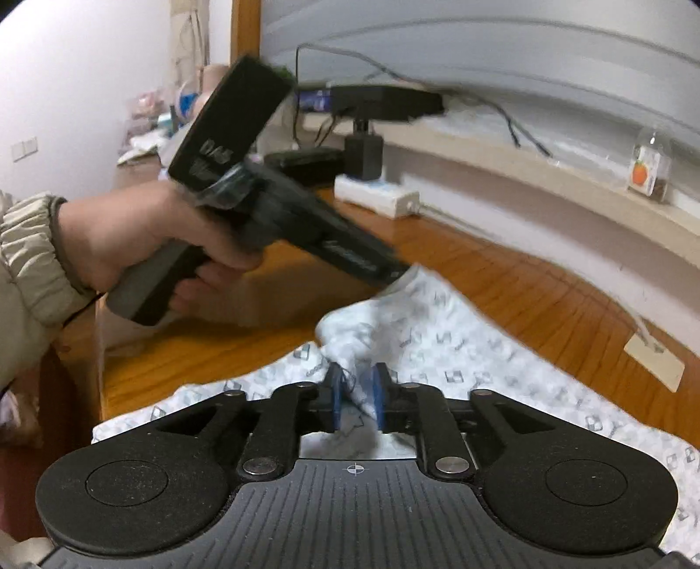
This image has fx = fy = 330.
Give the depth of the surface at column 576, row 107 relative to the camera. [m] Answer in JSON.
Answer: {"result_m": 0.274}
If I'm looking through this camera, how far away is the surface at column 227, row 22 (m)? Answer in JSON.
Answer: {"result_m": 0.888}
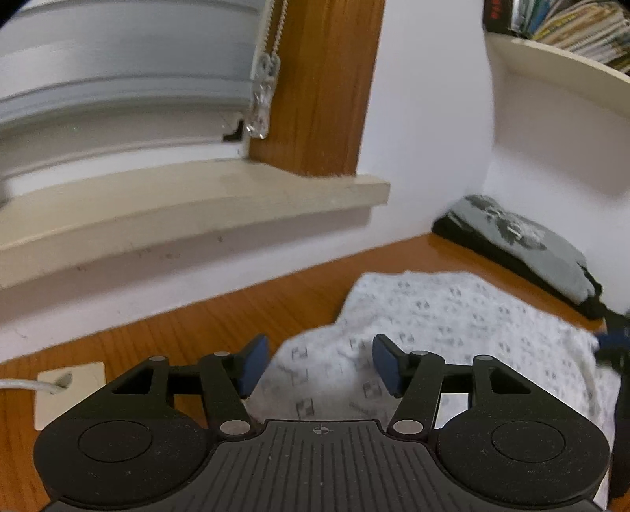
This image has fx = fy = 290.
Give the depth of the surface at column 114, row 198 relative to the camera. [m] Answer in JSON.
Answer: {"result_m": 0.170}
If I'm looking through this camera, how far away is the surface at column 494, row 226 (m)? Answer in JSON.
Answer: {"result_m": 0.525}
